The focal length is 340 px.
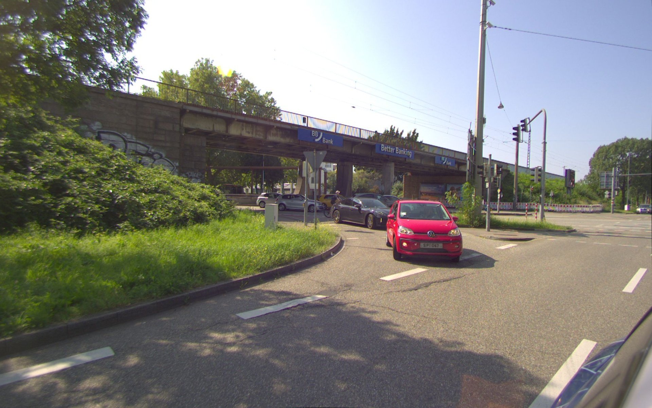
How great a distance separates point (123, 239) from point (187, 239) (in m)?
1.38

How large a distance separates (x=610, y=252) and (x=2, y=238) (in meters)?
14.9

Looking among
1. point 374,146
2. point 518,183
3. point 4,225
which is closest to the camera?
point 4,225

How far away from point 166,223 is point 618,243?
47.4ft

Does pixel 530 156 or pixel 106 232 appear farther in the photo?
pixel 530 156

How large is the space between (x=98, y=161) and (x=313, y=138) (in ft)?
56.7

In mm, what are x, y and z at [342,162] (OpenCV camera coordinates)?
(2270, -3890, 36454)

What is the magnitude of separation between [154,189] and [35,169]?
3.10 metres

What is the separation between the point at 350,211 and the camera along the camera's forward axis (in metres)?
17.6

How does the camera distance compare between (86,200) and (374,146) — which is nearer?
(86,200)

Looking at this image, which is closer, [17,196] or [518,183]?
[17,196]

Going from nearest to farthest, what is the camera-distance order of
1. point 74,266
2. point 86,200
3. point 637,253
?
1. point 74,266
2. point 86,200
3. point 637,253

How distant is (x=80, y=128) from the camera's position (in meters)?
15.2

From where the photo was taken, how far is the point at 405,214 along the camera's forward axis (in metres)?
10.0

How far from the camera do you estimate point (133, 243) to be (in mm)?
7254

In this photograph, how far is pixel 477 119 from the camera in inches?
708

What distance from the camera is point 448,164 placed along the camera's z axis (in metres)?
44.4

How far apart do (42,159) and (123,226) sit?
3.41m

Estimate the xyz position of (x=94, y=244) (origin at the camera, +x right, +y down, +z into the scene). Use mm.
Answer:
(-4805, 915, 7133)

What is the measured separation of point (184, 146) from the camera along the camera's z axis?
2095cm

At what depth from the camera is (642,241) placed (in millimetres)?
12320

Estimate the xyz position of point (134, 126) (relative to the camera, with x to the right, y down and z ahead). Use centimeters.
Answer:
(-1040, -394, 1875)

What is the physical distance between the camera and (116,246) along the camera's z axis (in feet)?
22.5
